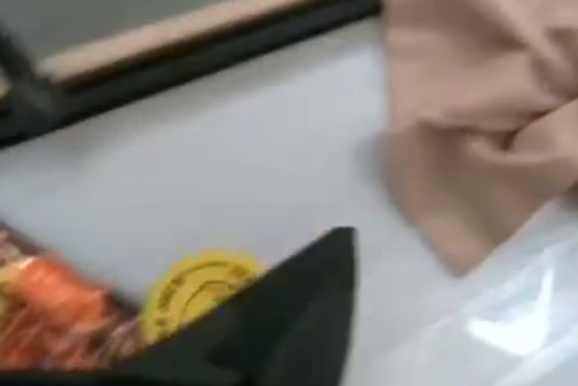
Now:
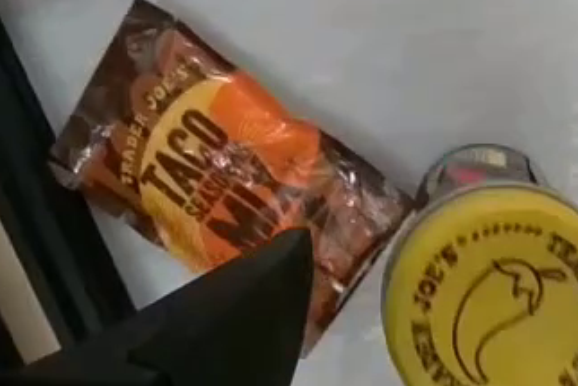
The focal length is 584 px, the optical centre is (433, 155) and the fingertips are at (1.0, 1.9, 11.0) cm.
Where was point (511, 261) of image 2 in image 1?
[212, 282]
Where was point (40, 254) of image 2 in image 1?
out of view
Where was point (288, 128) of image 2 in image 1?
[77, 291]
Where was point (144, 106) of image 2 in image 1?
out of view
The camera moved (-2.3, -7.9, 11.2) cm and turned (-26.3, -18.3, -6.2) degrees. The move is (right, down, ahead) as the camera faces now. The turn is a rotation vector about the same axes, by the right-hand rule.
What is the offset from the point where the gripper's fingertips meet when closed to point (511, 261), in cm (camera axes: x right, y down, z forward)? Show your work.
Same point in image 1: (212, 282)
Lens distortion: small
Corrected for the turn = (212, 282) rotated by (26.3, 18.3, 6.2) degrees = (412, -6)
Shift in y = -6 - 261 = -267 px
Pixels from centre = -6 - 155 = -161 px
Depth = (focal length * move down - pixels from centre * move ahead) / shift = (584 * (-7.9) - (-161) * 11.2) / (-267) = (-4613.6 - (-1803.2)) / (-267) = -2810.4 / (-267) = 10.5 cm
Right of the camera = (x - centre x) * depth / focal length = (511 - 433) * 10.5 / 584 = 1.4 cm
Down from the camera = (y - centre y) * depth / focal length = (261 - 155) * 10.5 / 584 = 1.9 cm
From the fingertips = (right, down, depth) - fingertips = (1.4, 1.9, 10.5) - (1.0, 1.9, 11.0) = (0.4, 0.0, -0.5) cm
Between the fingers? yes
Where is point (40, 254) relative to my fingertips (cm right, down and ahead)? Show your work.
Same point in image 1: out of view, so can't triangulate
Depth by eye ~ 20.9 cm
Right of the camera ~ -14.3 cm
Down from the camera ~ 3.6 cm
From the fingertips = (right, down, depth) - fingertips = (-14.3, 3.6, 20.9) - (1.0, 1.9, 11.0) = (-15.3, 1.7, 9.9) cm
Between the fingers? no
